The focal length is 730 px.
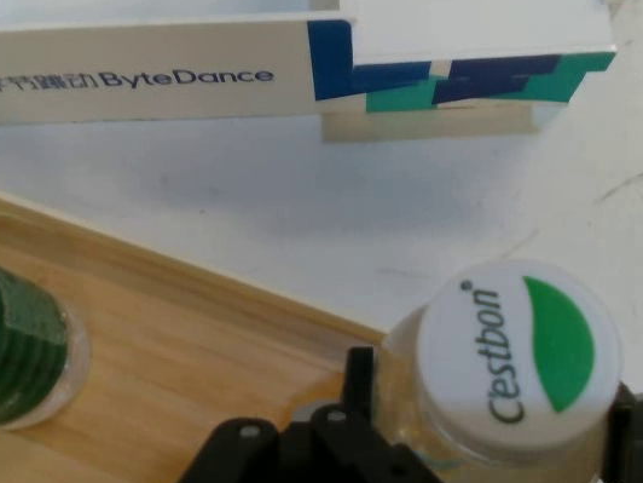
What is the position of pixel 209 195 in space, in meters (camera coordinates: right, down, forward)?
(-0.053, -0.022, 0.347)

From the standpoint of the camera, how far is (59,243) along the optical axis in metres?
0.34

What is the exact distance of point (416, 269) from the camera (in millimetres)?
330

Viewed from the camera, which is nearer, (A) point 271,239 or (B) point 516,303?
(B) point 516,303

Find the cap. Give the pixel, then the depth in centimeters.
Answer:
[519,356], 13.9 centimeters

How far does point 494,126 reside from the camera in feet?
1.14

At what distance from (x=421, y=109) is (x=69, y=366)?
0.19 metres

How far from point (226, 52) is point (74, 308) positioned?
0.434 feet

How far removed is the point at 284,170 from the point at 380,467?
0.25m

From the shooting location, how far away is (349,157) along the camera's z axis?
0.35 meters

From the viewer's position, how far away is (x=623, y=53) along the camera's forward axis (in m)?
0.35

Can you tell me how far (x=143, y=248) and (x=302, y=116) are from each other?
9.8 cm

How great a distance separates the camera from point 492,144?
0.35m

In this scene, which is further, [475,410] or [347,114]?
[347,114]

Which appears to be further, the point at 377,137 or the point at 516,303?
the point at 377,137

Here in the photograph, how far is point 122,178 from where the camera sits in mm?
352

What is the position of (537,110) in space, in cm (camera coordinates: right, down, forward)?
(10.3, -6.2, 34.9)

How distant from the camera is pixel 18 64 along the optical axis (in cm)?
30.6
